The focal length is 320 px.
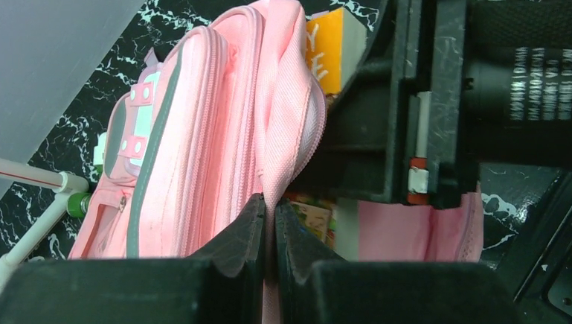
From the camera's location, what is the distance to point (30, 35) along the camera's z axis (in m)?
0.514

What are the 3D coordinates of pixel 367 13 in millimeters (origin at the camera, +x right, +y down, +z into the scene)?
(113, -206, 449)

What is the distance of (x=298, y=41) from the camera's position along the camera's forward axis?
0.511 ft

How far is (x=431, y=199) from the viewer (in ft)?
0.445

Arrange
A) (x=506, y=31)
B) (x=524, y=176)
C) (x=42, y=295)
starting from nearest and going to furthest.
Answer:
(x=42, y=295)
(x=506, y=31)
(x=524, y=176)

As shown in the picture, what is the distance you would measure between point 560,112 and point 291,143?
0.096 meters

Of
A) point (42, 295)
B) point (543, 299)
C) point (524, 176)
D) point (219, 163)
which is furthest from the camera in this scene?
point (524, 176)

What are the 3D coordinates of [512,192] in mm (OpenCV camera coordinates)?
(231, 31, 331)

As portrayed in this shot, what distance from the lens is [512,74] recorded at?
4.76 inches

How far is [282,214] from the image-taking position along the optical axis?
11.4 centimetres

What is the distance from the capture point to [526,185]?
32.9 cm

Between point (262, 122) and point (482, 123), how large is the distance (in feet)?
0.302

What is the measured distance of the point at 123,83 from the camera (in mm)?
569

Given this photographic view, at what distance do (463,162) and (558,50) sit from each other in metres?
0.049

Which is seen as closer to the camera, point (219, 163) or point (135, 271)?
point (135, 271)

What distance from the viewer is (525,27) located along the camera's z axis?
0.122 meters

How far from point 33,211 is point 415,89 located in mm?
655

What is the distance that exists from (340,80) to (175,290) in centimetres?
16.6

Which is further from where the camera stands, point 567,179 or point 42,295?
point 567,179

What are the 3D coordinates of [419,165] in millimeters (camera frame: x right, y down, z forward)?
(57, 2, 138)

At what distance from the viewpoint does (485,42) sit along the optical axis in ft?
0.427

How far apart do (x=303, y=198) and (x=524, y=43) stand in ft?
0.382

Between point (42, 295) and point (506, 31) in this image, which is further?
point (506, 31)
